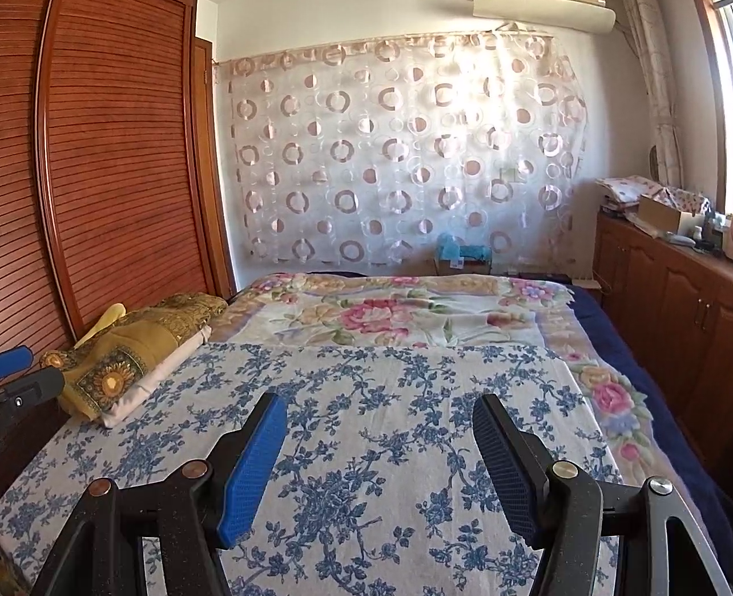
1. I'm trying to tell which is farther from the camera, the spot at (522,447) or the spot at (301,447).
The spot at (301,447).
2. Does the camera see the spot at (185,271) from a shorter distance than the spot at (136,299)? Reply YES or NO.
NO.
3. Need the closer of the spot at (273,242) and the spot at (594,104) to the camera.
The spot at (594,104).
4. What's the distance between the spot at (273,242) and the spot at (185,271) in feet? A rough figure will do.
~4 feet.
